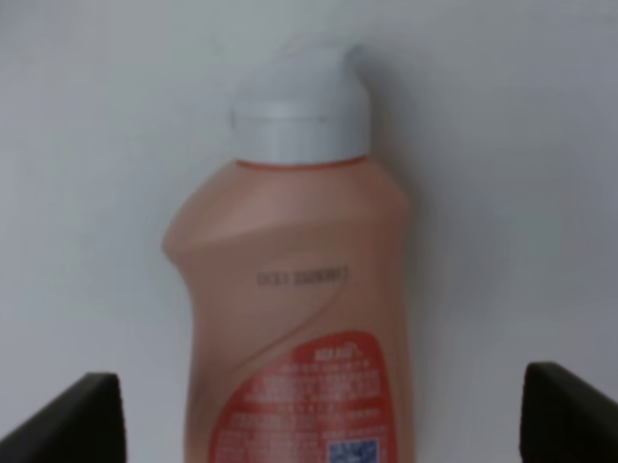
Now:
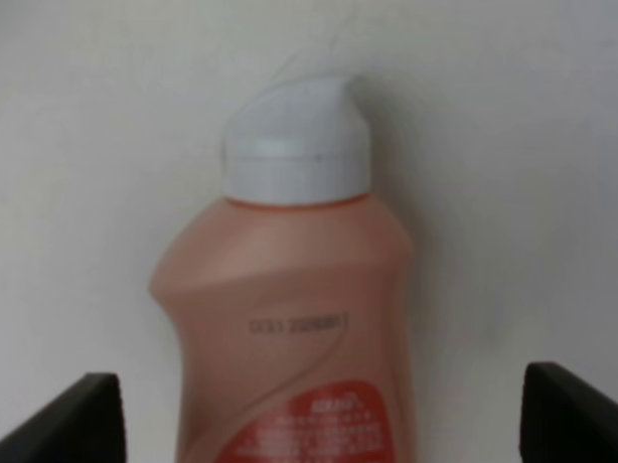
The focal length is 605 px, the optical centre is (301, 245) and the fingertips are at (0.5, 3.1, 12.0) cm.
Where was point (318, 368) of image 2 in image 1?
[320, 318]
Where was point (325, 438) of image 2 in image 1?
[327, 384]
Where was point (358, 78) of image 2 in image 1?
[359, 47]
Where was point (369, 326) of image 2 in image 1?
[368, 279]
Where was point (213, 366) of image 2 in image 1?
[222, 318]
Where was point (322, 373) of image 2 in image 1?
[325, 323]
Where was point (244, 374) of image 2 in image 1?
[251, 324]
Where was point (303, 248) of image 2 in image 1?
[306, 204]
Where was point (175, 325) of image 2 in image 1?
[186, 281]
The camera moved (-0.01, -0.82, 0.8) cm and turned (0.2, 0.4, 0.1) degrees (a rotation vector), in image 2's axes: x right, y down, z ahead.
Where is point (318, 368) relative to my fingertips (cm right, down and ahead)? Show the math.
Match in image 1: (320, 318)
Lens distortion: small
With the camera's turn undone = (320, 318) rotated by (-0.2, -0.4, -0.1) degrees = (316, 320)
Disparity in y = 320 − 368 = -48 px
Pixels from centre = 320 − 245 = 75 px
Depth = (focal length × move down − pixels from centre × move ahead) / disparity = (605 × (-0.82) − 75 × 0.8) / (-48) = (-496.1 − 60) / (-48) = -556.1 / (-48) = 11.6 cm
Right of the camera = (x − centre x) × depth / focal length = (318 − 301) × 11.6 / 605 = 0.3 cm
Down from the camera = (y − centre y) × depth / focal length = (368 − 245) × 11.6 / 605 = 2.4 cm
From the fingertips = (right, down, depth) − fingertips = (0.3, 2.4, 11.6) − (0.5, 3.1, 12.0) = (-0.2, -0.7, -0.4) cm
Is that point where the fingertips would close? yes
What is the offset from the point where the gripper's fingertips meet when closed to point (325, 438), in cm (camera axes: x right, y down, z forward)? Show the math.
Match in image 1: (327, 384)
Lens distortion: small
With the camera's turn undone = (327, 384) rotated by (-0.2, -0.4, -0.1) degrees = (323, 386)
Disparity in y = 386 − 438 = -52 px
Pixels from centre = 386 − 245 = 141 px
Depth = (focal length × move down − pixels from centre × move ahead) / disparity = (605 × (-0.82) − 141 × 0.8) / (-52) = (-496.1 − 112.8) / (-52) = -608.9 / (-52) = 11.7 cm
Right of the camera = (x − centre x) × depth / focal length = (325 − 301) × 11.7 / 605 = 0.5 cm
Down from the camera = (y − centre y) × depth / focal length = (438 − 245) × 11.7 / 605 = 3.7 cm
From the fingertips = (right, down, depth) − fingertips = (0.5, 3.7, 11.7) − (0.5, 3.1, 12.0) = (0.0, 0.6, -0.3) cm
Is that point where the fingertips would close? yes
